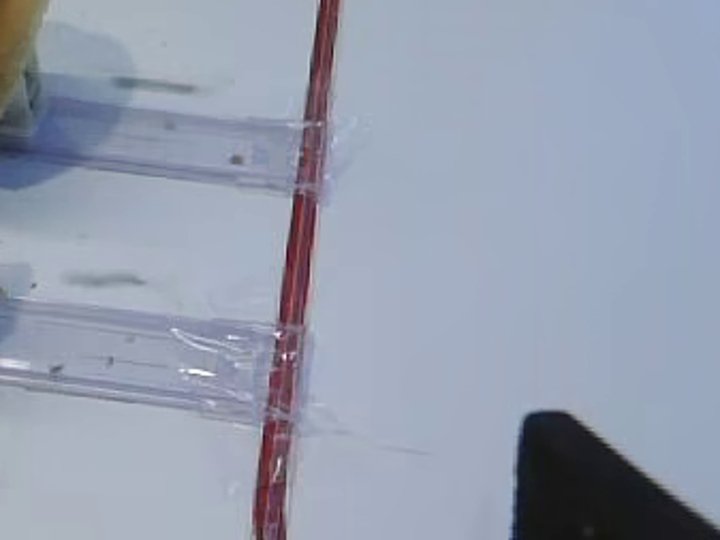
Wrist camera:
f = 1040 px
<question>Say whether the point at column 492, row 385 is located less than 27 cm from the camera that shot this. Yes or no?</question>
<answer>no</answer>
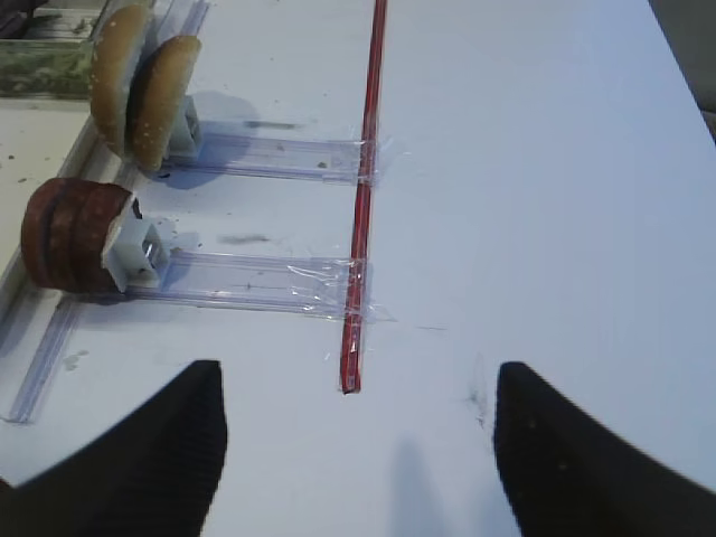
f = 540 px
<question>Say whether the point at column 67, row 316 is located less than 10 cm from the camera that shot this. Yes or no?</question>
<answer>no</answer>
